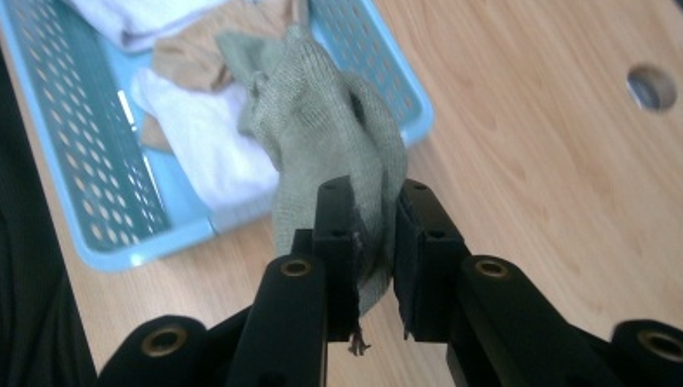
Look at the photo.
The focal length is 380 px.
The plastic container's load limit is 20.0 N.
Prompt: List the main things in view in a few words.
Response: Gripper, fabric items, basket, table

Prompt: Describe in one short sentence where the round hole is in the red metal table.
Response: The table isn't red metal but pale wood-grain, and the round hole is at the upper right.

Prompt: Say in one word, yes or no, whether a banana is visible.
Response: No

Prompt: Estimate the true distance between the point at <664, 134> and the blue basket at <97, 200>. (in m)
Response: Roughly 0.46 m

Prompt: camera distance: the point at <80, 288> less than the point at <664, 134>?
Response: Yes

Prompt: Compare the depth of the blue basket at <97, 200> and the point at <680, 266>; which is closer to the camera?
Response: The blue basket at <97, 200>

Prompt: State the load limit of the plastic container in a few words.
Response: 20.0 N

